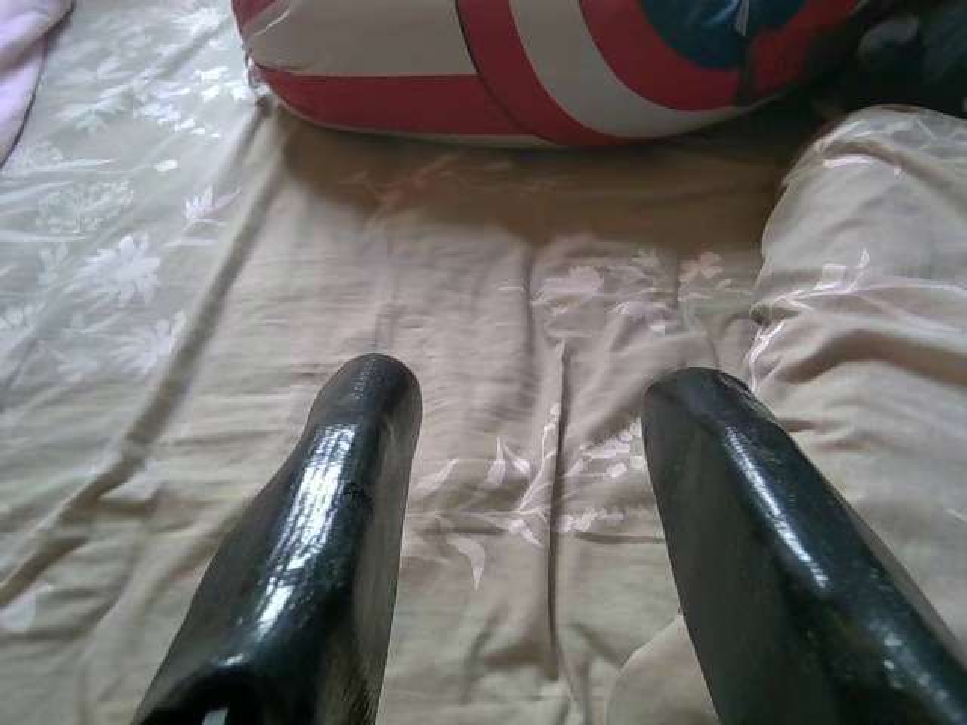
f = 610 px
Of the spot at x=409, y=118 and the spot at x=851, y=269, the spot at x=409, y=118 is lower.
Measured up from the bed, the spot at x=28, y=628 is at 0.000 m.
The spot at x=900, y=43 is 0.143 m above the bed.
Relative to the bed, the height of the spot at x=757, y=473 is 0.313 m.
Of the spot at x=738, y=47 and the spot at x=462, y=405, the spot at x=738, y=47 is higher.
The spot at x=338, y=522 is 0.317 m above the bed.
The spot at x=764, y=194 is 0.016 m above the bed.
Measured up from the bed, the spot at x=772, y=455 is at 0.313 m.
